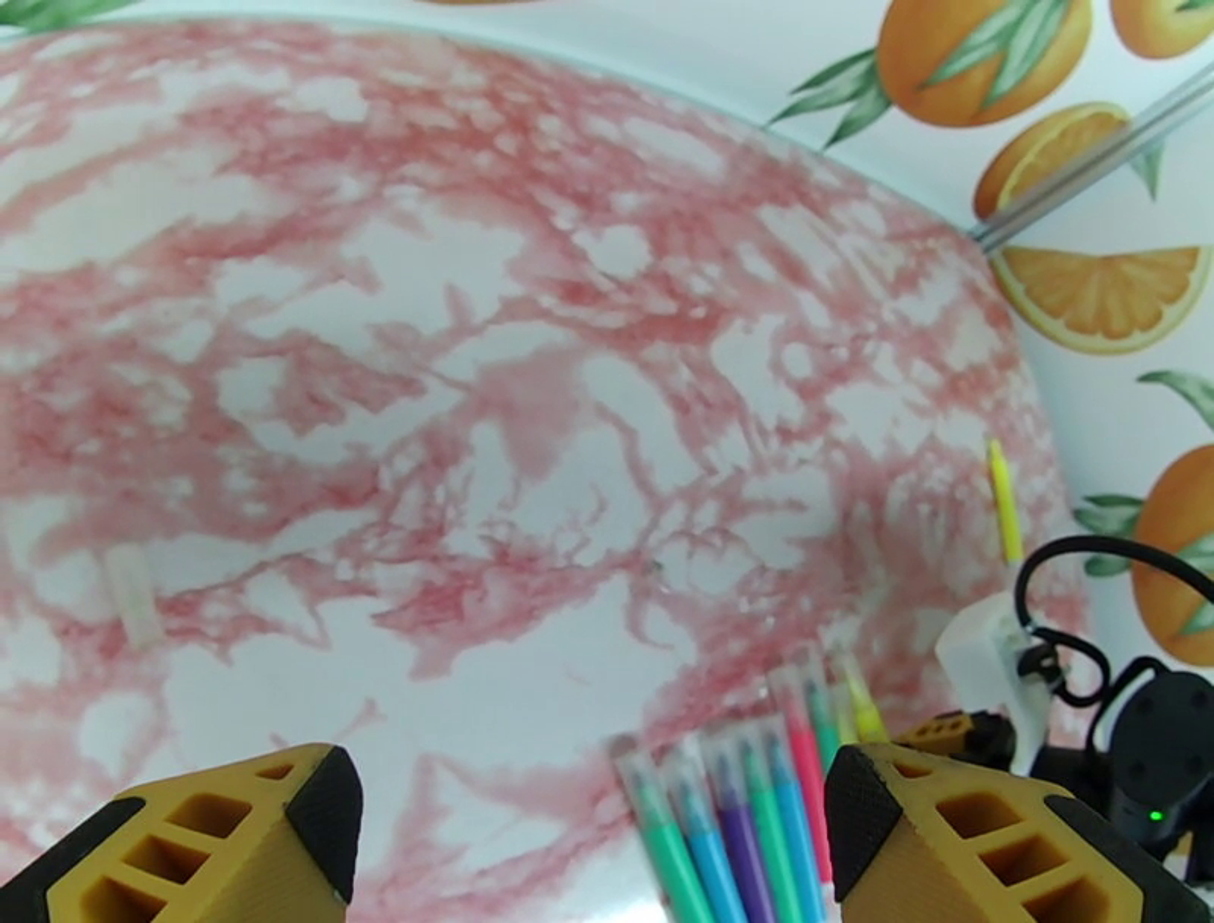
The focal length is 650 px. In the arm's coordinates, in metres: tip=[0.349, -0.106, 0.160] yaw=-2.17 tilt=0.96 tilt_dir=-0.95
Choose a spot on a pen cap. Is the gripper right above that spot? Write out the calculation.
Pen cap: at (635, 764)
Where the gripper would land: (411, 742)
Error right in the image ~ 0.094 m
Error up in the image ~ -0.007 m
Image right, in the arm's axes = (cos(yaw), sin(yaw)) = (cos(-2.17), sin(-2.17)) = (-0.564, -0.826)
Image up, in the arm's axes = (-sin(yaw), cos(yaw)) = (0.826, -0.564)
Move = error right * image right + error up * image up = 0.094 * (-0.564, -0.826) + (-0.007) * (0.826, -0.564) = (-0.059, -0.074) m
Target = tip + move = (0.349, -0.106) + (-0.059, -0.074) = (0.290, -0.180) m
Length of the move = sqrt((-0.059)**2 + (-0.074)**2) = 0.095 m
Lined up (within 0.02 m)? 0.095 >= 0.02, so no
